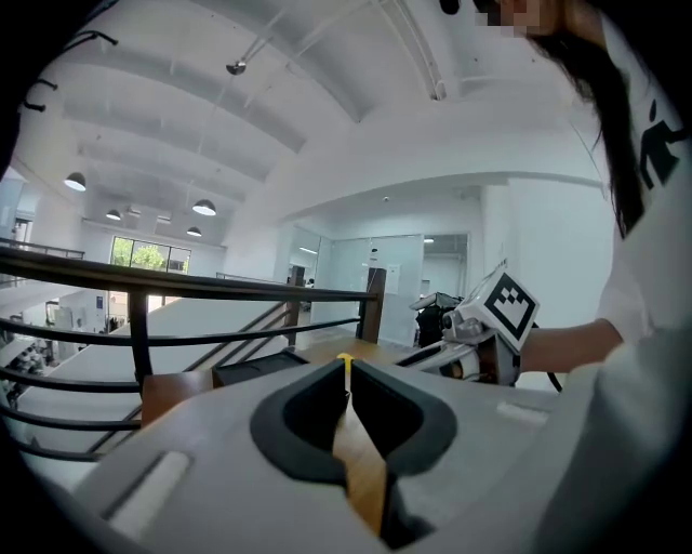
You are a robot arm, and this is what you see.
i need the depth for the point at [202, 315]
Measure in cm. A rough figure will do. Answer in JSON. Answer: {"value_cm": 146}
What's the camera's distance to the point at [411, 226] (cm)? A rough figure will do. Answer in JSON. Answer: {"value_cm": 320}
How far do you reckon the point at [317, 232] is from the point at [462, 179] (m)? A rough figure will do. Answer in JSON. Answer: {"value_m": 3.33}
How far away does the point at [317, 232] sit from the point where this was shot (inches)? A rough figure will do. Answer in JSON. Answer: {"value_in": 157}
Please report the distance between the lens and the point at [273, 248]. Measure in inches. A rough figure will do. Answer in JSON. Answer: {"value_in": 118}
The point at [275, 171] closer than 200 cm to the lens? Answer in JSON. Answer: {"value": false}
